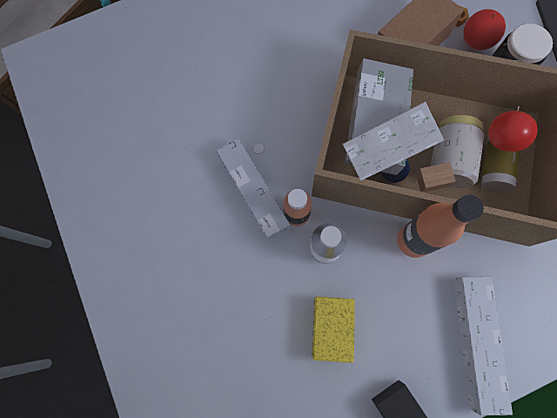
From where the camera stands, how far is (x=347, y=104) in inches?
30.13

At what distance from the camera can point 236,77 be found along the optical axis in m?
0.793

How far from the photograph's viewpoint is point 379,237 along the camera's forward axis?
0.703 metres

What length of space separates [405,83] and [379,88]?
4.5 cm

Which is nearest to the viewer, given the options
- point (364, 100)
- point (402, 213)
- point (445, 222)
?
point (445, 222)

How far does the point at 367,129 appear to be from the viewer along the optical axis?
619 millimetres

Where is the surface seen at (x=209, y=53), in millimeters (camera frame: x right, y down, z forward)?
(-138, -311, 808)

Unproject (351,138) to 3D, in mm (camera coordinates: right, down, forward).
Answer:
(112, -109, 623)

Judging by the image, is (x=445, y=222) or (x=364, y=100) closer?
(x=445, y=222)

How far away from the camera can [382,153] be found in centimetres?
59.4

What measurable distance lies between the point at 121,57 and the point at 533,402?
1321 millimetres

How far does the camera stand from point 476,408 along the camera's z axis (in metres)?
0.608

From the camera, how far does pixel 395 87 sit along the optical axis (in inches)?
25.52

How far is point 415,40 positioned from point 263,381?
25.19 inches

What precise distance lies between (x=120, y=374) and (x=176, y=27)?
2.185 feet

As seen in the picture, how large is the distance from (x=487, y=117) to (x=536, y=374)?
0.445 m

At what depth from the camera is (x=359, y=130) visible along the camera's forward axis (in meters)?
0.617

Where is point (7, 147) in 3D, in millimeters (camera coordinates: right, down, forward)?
(-972, -220, 1450)

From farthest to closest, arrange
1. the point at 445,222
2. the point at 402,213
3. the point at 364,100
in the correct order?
the point at 402,213
the point at 364,100
the point at 445,222

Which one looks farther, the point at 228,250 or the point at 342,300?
the point at 228,250

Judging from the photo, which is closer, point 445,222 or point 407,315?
point 445,222

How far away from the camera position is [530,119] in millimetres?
620

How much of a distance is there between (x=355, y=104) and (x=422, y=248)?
249 mm
